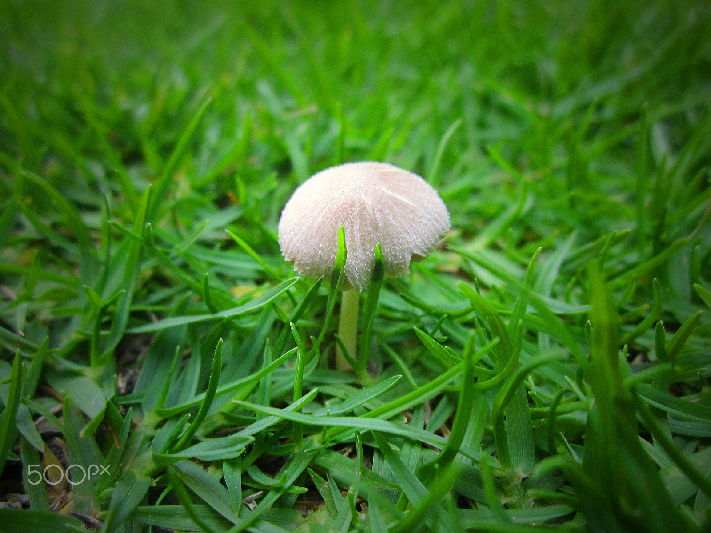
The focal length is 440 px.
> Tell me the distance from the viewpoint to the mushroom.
Approx. 75 millimeters
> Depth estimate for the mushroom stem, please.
Approx. 92 millimeters
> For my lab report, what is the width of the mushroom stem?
Approx. 4 millimeters
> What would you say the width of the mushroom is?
Approx. 28 millimeters
